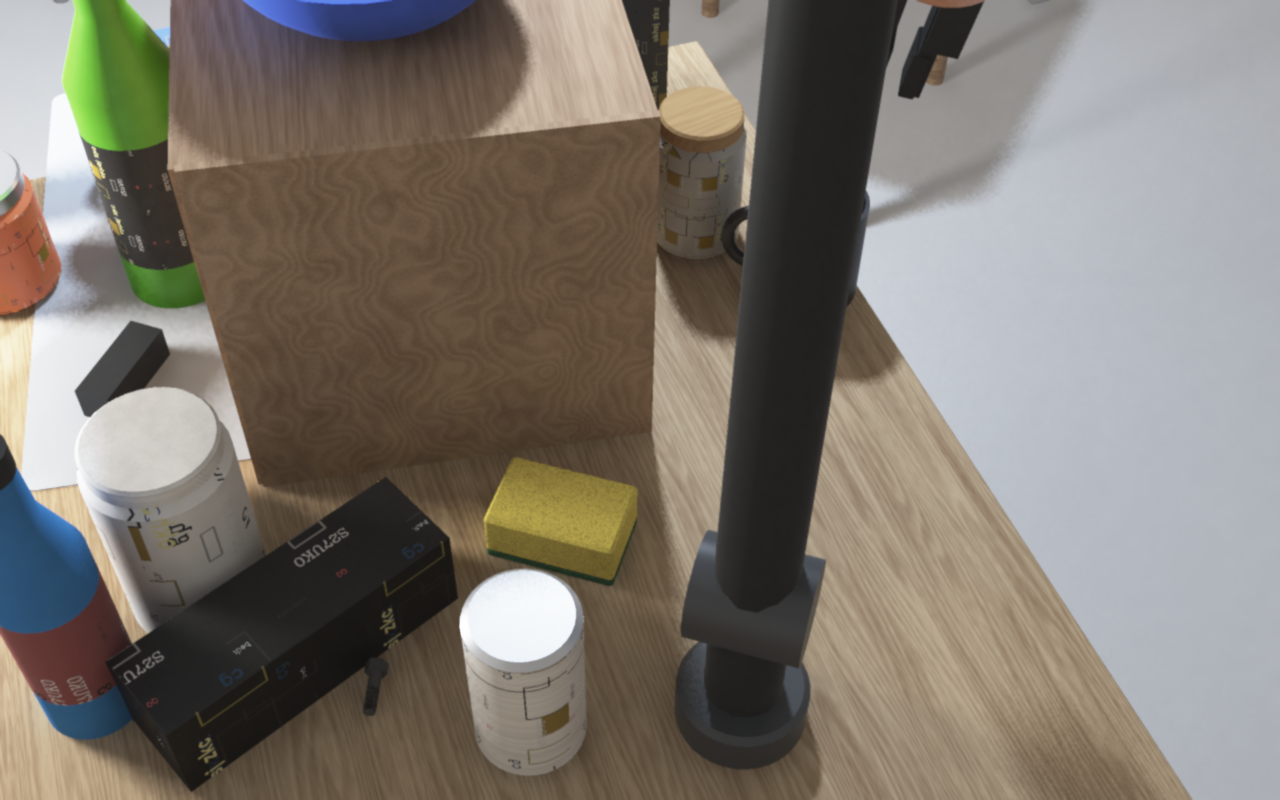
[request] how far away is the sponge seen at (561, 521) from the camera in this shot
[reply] ~95.1 centimeters
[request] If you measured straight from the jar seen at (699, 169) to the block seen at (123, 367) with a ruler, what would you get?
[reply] ~43.0 centimeters
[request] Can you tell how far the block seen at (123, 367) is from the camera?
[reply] ~104.8 centimeters
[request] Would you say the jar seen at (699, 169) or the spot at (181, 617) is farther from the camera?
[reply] the jar seen at (699, 169)
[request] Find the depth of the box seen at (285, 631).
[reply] ~86.1 centimeters
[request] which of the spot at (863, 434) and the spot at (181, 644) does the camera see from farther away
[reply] the spot at (863, 434)
